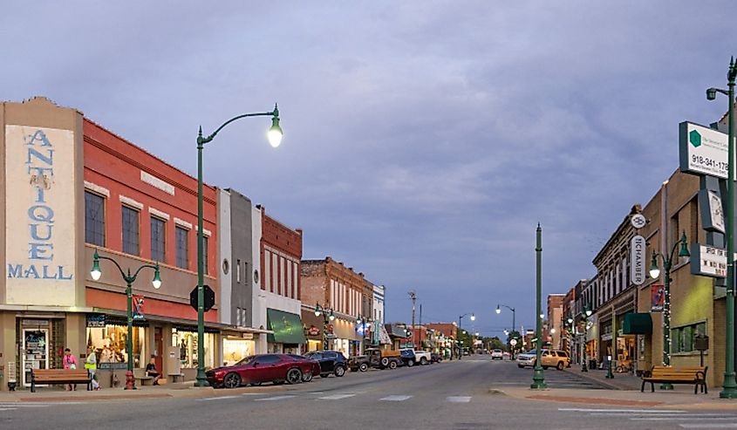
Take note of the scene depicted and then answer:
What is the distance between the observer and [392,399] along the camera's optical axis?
998 inches

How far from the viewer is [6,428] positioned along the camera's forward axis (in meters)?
16.2

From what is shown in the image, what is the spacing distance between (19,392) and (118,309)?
7055 mm

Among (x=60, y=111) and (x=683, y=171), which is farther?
(x=60, y=111)

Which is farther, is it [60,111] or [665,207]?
[665,207]

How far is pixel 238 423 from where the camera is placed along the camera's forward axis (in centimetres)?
1712

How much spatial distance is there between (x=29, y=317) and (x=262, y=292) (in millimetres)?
28171

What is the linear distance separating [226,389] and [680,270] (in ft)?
66.7

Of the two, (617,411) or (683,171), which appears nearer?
(617,411)

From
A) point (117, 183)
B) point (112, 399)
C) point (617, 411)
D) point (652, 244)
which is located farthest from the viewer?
point (652, 244)

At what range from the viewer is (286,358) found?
4131 cm

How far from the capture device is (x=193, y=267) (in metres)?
51.0

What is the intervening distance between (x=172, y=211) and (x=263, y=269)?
1677 centimetres

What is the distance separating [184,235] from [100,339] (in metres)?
11.5

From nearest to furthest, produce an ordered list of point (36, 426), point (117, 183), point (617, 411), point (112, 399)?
point (36, 426) < point (617, 411) < point (112, 399) < point (117, 183)

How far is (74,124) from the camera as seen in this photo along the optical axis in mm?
37656

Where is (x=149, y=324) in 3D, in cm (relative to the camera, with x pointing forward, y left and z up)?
(4469, 996, -496)

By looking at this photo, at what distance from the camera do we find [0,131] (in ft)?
119

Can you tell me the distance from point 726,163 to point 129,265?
25.1 metres

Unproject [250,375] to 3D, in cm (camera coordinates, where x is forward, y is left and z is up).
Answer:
(3884, 465, -634)

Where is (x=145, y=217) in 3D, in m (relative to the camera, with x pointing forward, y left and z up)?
(44.94, 10.21, -0.12)

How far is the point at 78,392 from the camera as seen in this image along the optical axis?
3234 cm

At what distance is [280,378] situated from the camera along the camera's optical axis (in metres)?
40.7
